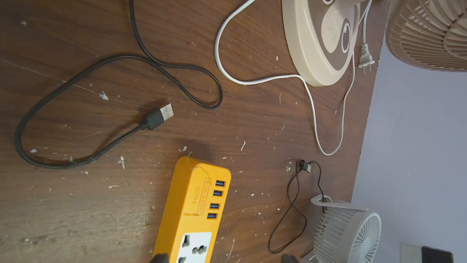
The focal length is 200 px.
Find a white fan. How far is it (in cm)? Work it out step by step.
Pixel: (349, 230)
Endpoints: (316, 233), (379, 241)
Apparent size = √((379 - 316)² + (241 - 233)²) = 64 px
Actual size ≈ 11.2 cm
Depth = focal length · actual size / apparent size = 200 · 11.2 / 64 = 35.0 cm
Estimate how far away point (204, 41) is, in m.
0.194
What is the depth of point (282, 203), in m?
0.330
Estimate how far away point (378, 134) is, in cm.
55.7
